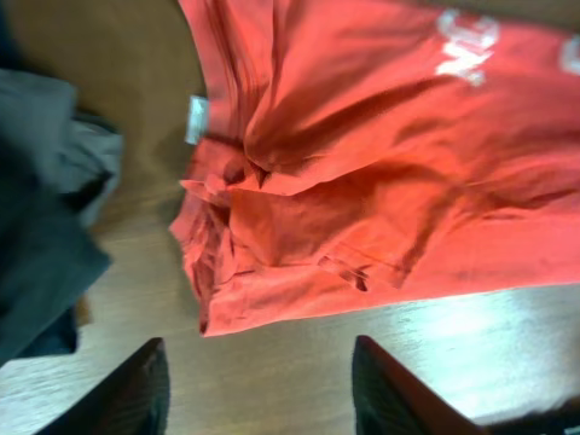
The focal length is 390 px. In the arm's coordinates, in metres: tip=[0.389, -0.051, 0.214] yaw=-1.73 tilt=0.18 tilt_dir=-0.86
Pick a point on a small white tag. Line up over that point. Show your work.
Small white tag: at (198, 103)
Spot straight below the gripper: (229, 176)
Error right in the image ≈ -0.020 m
Error up in the image ≈ 0.051 m
Image right, in the arm's axes = (cos(yaw), sin(yaw)) = (cos(-1.73), sin(-1.73)) = (-0.159, -0.987)
Image up, in the arm's axes = (-sin(yaw), cos(yaw)) = (0.987, -0.159)
Move = error right * image right + error up * image up = -0.020 * (-0.159, -0.987) + 0.051 * (0.987, -0.159) = (0.054, 0.012) m
Goal = tip + move = (0.389, -0.051) + (0.054, 0.012) = (0.443, -0.039) m
Length of the move = sqrt(0.054^2 + 0.012^2) = 0.055 m
Lined up already (within 0.02 m)? 0.055 >= 0.02, so no
